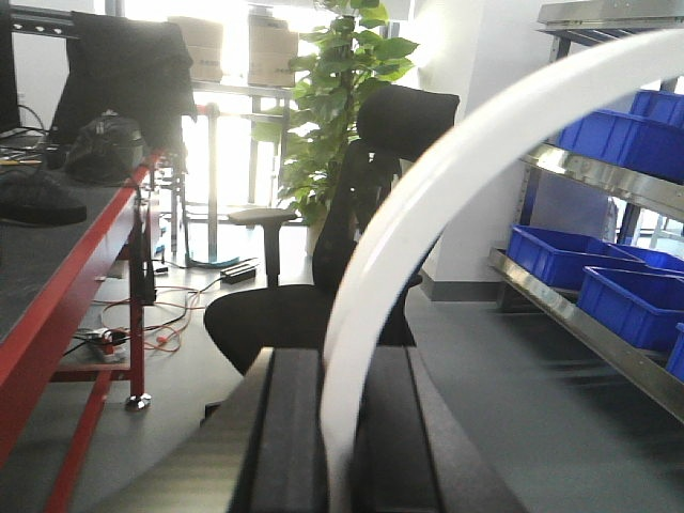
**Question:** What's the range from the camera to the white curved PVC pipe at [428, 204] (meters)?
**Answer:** The white curved PVC pipe at [428, 204] lies at roughly 0.081 meters from the camera.

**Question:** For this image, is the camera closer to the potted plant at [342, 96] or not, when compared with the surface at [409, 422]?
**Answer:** No.

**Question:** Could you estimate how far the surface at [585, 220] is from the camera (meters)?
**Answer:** From where the picture was taken, the surface at [585, 220] is about 2.638 meters away.

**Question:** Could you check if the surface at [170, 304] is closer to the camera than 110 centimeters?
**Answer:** No.

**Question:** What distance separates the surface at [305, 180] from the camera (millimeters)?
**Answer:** Looking through the camera, the surface at [305, 180] is about 2771 millimeters away.

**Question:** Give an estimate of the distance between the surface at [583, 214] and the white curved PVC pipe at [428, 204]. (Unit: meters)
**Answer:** The white curved PVC pipe at [428, 204] lies at a distance from the surface at [583, 214] of about 2.830 meters.

